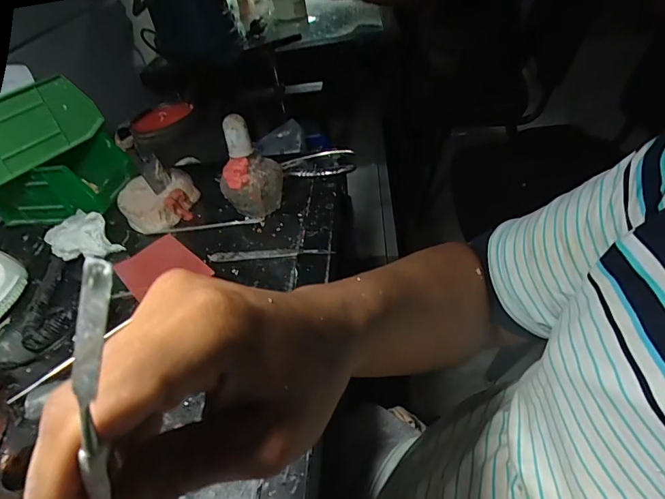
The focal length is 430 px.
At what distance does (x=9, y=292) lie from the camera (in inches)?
17.97

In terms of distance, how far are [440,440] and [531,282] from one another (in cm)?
15.1

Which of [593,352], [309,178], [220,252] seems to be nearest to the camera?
[593,352]

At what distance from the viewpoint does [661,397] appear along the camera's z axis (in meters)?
0.195

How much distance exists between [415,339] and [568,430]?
0.329ft

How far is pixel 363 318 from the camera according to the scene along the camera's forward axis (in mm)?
217

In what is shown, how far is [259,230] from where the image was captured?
50.7 centimetres

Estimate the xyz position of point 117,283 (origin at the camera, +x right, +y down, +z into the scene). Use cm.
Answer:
(-23.2, 3.6, 46.5)

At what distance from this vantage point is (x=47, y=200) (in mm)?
563

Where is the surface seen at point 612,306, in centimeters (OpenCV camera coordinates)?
(16.0, 3.3, 24.7)

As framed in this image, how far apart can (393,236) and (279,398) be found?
0.595 meters

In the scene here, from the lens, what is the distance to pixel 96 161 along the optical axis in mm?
594

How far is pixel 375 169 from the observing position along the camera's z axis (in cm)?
86.5

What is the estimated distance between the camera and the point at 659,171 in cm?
27.1

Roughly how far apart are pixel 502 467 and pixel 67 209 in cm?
57.2

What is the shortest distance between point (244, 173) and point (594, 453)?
0.400m

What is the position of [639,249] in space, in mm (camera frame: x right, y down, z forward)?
(173, 0, 243)

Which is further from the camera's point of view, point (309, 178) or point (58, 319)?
point (309, 178)

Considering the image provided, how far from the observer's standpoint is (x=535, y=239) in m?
0.332

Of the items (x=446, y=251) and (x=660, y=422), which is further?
(x=446, y=251)

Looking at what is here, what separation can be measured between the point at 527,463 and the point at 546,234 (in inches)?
6.34

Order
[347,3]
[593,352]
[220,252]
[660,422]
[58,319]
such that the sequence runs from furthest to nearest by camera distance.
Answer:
[347,3] → [220,252] → [58,319] → [593,352] → [660,422]

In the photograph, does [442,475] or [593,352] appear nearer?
[593,352]
